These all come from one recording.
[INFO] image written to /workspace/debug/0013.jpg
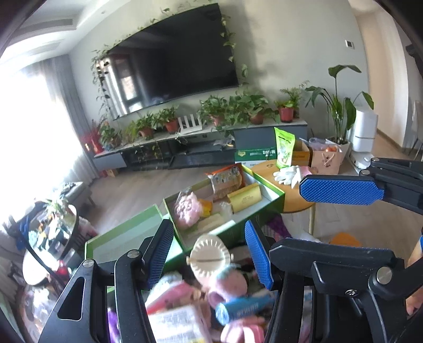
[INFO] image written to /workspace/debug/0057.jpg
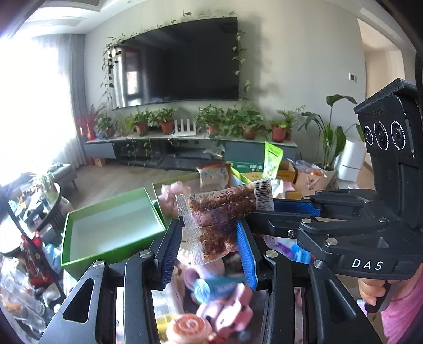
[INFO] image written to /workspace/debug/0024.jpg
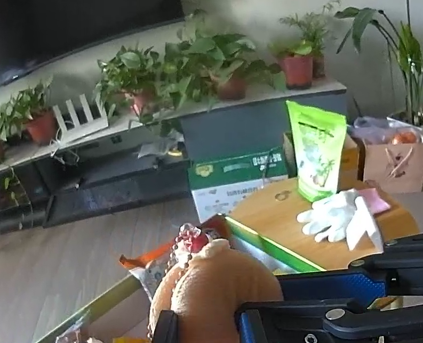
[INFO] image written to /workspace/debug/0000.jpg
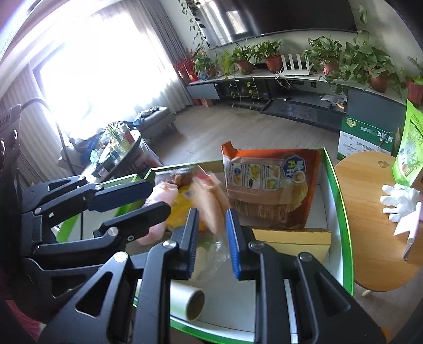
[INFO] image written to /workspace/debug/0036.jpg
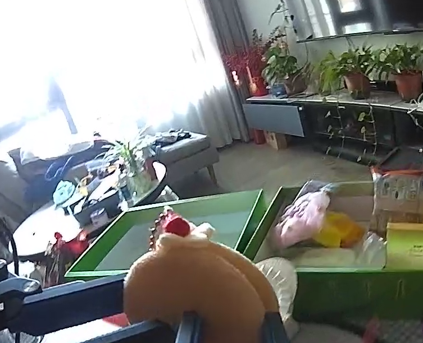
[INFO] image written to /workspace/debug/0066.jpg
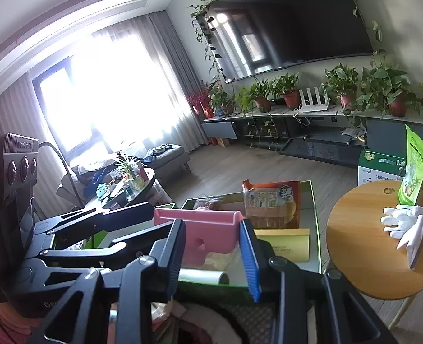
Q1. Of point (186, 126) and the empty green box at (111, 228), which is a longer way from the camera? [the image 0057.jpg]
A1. The farther one is point (186, 126).

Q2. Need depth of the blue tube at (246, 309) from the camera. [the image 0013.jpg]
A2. Approximately 17.1 cm.

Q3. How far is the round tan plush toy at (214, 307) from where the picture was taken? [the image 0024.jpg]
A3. Maybe 10.7 cm.

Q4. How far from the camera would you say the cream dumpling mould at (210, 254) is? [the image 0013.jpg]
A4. It's about 28.9 cm away.

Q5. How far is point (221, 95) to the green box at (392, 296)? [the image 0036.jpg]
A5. About 261.8 cm apart.

